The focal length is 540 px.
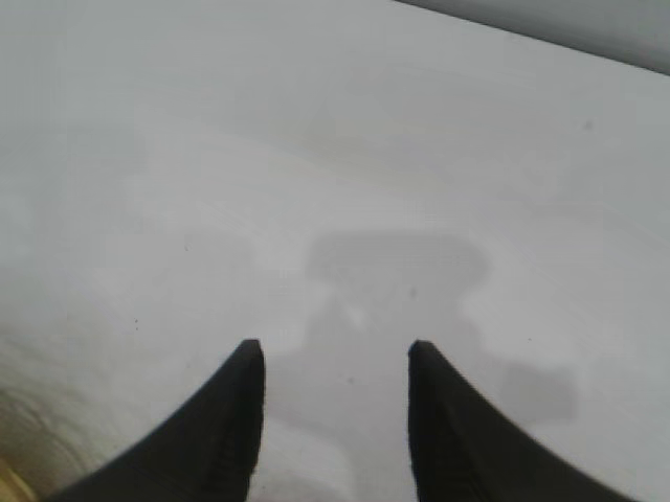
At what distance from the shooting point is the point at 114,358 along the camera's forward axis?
0.949 ft

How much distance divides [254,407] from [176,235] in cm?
20.6

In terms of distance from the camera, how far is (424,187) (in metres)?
0.287

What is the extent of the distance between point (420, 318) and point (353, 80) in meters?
0.137

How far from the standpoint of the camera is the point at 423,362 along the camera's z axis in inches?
4.30

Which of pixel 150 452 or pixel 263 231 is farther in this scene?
pixel 263 231

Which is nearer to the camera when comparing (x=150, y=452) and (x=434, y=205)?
(x=150, y=452)

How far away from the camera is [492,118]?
0.291 m

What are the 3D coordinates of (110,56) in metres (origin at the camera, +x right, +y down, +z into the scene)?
(-0.135, -0.108, 0.321)

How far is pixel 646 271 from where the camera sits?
26.8cm

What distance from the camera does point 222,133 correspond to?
0.304 metres

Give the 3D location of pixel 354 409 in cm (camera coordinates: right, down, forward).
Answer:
(0.8, 8.6, 27.2)

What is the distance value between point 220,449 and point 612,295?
24.2 cm

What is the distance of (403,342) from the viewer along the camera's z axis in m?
0.275

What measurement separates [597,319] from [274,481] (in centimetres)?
17.9

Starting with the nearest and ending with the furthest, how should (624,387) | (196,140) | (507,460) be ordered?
(507,460), (624,387), (196,140)

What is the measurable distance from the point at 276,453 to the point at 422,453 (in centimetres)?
18.4

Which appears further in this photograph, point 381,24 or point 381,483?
point 381,24

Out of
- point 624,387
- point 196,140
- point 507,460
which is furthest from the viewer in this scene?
point 196,140

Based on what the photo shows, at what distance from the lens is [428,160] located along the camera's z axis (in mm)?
290

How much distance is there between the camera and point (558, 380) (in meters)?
0.264

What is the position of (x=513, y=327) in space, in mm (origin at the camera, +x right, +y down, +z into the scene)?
(88, 44, 271)

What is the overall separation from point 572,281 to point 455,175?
0.079 metres
